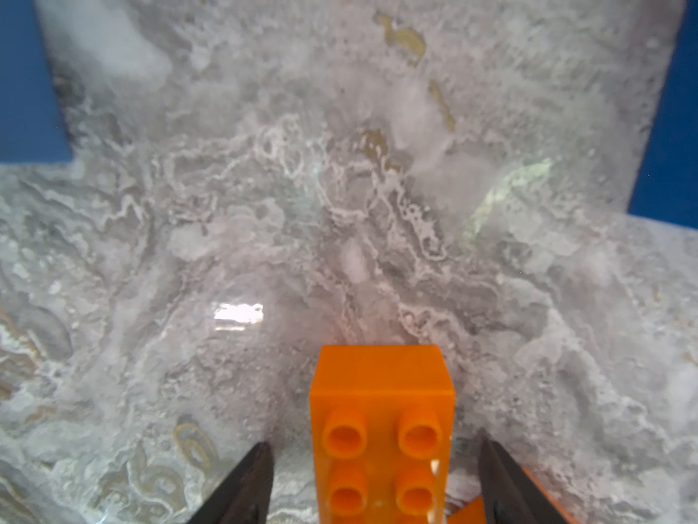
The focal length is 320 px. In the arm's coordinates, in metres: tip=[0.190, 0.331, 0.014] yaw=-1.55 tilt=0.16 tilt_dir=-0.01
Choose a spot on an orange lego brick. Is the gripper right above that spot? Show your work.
Orange lego brick: at (381, 444)
Going straight down, the gripper lands at: (375, 461)
Offset right in the picture ≈ 0.001 m
Offset up in the picture ≈ 0.021 m
Picture right, in the arm's axes = (cos(yaw), sin(yaw)) = (cos(-1.55), sin(-1.55)) = (0.021, -1.000)
Picture up, in the arm's axes = (-sin(yaw), cos(yaw)) = (1.000, 0.021)
Move = offset right × picture right + offset up × picture up = 0.001 × (0.021, -1.000) + 0.021 × (1.000, 0.021) = (0.021, -0.001) m
New position = tip + move = (0.190, 0.331) + (0.021, -0.001) = (0.211, 0.330) m
Distance to move = √(0.021² + (-0.001)²) = 0.021 m
Lined up (within 0.02 m)? 0.021 ≥ 0.02, so no
